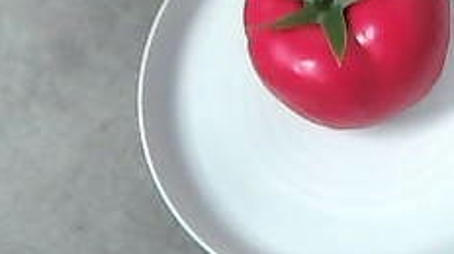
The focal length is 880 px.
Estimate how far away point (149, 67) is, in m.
0.381
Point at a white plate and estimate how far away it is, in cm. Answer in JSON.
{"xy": [406, 208], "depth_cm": 33.6}
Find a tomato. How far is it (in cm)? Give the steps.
Pixel: (345, 8)
Edge pixels: (245, 18), (449, 18)
Size in pixels = 449 - 245 = 204 px
True size ≈ 7.2 cm
Depth = focal length · true size / size in pixels = 880 · 7.2 / 204 = 31.1 cm
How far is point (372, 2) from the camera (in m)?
0.301
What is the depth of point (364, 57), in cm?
30.2
